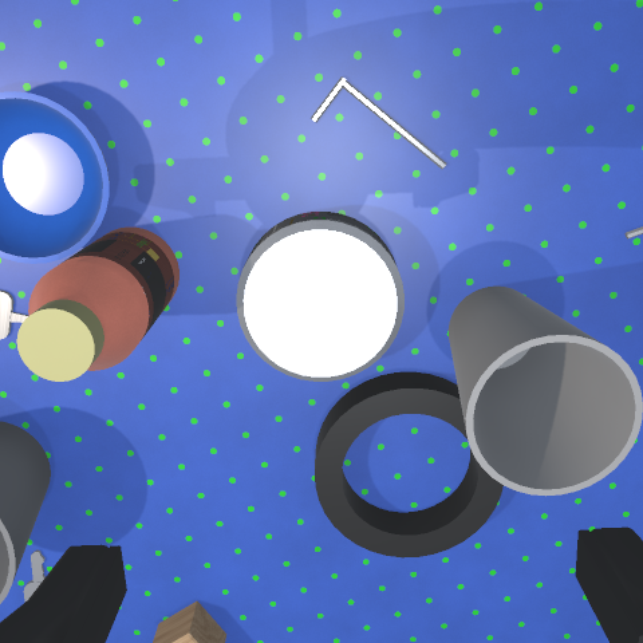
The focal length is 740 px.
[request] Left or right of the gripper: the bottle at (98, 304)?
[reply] left
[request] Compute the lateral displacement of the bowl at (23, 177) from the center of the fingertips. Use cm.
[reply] left by 16.3 cm
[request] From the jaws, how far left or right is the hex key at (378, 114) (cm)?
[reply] right by 2.0 cm
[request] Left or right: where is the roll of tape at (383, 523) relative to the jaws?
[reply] right
